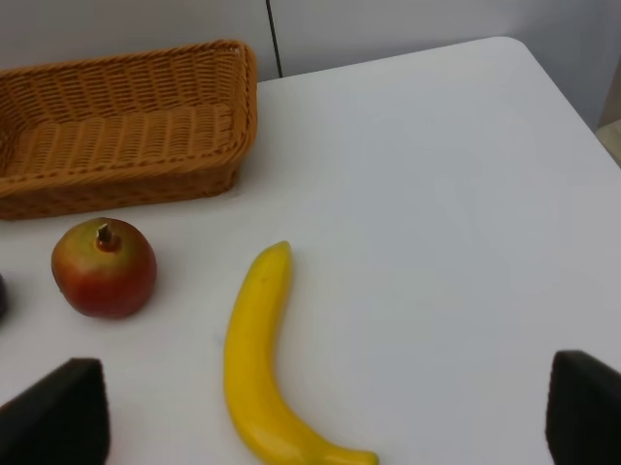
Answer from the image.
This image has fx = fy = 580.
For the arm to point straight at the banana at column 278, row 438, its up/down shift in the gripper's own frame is 0.173 m down.
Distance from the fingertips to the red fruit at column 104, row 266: 0.327 m.
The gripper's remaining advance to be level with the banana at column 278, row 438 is 0.181 m.
